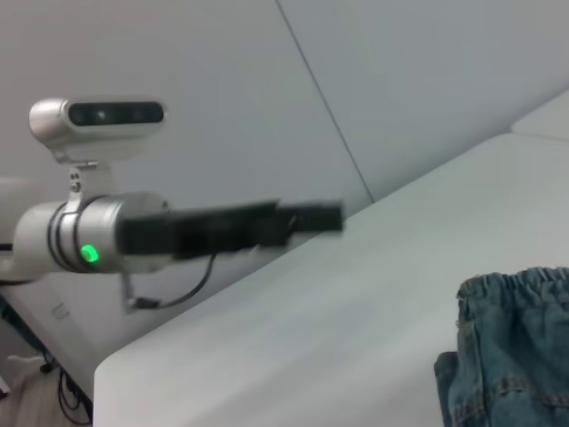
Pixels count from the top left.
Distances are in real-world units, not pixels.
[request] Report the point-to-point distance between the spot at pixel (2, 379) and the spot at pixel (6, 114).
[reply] roughly 2486 millimetres
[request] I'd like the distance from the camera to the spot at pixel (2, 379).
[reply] roughly 2990 millimetres
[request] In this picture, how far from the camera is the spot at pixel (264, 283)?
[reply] roughly 843 millimetres
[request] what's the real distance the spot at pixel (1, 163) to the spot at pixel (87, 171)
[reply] roughly 337 millimetres
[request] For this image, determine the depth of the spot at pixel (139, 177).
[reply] roughly 842 millimetres
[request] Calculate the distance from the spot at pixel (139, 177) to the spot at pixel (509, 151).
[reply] roughly 443 millimetres
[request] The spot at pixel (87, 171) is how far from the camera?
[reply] roughly 510 millimetres
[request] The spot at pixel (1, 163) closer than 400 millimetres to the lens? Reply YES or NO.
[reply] NO
